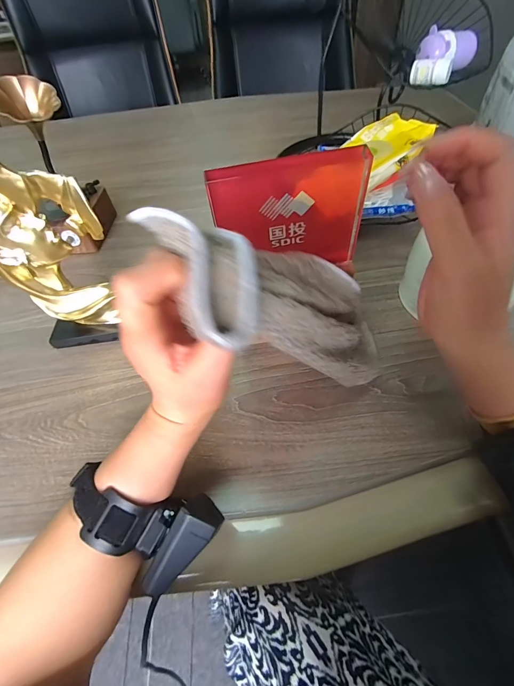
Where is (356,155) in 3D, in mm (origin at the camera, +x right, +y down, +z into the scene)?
(73, -138, 238)

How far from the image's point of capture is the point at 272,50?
121.2 cm

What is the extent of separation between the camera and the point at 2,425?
1.143 feet

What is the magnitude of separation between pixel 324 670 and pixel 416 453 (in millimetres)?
229

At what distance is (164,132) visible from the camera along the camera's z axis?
851 millimetres

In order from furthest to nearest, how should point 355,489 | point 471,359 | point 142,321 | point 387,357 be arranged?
point 387,357
point 355,489
point 471,359
point 142,321

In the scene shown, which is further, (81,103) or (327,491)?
(81,103)

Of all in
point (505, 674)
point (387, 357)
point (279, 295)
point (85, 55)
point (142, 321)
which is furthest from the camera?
point (85, 55)

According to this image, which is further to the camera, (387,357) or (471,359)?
(387,357)

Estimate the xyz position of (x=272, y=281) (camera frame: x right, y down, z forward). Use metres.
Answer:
(0.010, -0.040, 0.209)

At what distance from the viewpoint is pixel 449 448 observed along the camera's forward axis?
290mm

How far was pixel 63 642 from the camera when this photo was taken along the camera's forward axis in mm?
208

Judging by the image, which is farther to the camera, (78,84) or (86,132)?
(78,84)

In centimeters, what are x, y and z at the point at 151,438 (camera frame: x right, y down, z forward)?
(-7.4, 6.7, 22.9)

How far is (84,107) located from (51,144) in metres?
0.624

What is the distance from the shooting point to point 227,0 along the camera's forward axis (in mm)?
1105

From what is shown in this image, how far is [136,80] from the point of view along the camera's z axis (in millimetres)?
1199

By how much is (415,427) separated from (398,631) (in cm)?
87.6

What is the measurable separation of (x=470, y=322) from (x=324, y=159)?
0.503ft

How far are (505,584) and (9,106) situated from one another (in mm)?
1404

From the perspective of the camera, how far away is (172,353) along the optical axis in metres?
0.191

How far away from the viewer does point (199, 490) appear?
10.93 inches

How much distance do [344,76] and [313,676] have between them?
1.613 m
